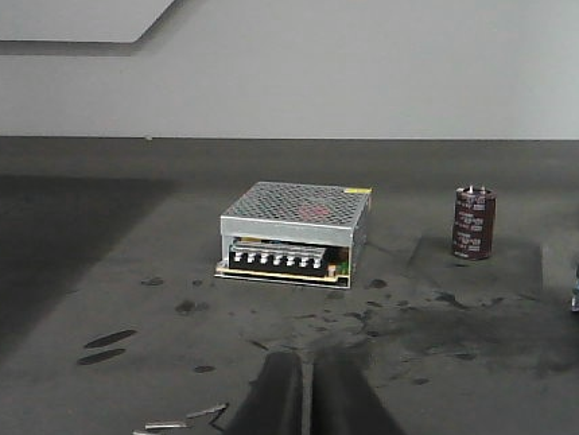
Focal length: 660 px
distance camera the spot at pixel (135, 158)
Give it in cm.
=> ~83.5 cm
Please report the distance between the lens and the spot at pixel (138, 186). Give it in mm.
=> ~707 mm
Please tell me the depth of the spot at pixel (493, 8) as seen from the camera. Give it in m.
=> ~0.917 m
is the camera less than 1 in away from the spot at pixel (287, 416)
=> no
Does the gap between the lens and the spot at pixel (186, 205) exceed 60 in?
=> no
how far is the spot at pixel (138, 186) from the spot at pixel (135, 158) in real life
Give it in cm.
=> ~13.8 cm
